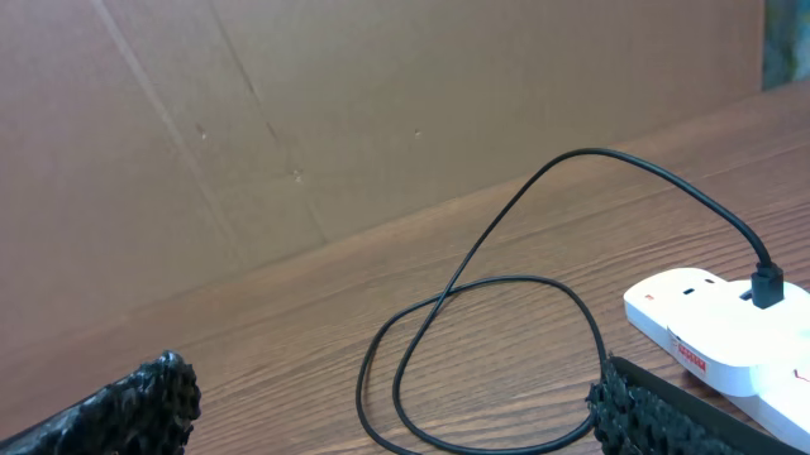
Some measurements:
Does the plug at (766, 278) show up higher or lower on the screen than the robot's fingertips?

Higher

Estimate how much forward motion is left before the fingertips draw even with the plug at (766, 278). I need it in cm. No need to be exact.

11 cm

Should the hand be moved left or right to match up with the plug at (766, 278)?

Right

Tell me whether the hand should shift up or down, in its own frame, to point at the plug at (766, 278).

Down

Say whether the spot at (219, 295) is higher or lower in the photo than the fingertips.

Higher

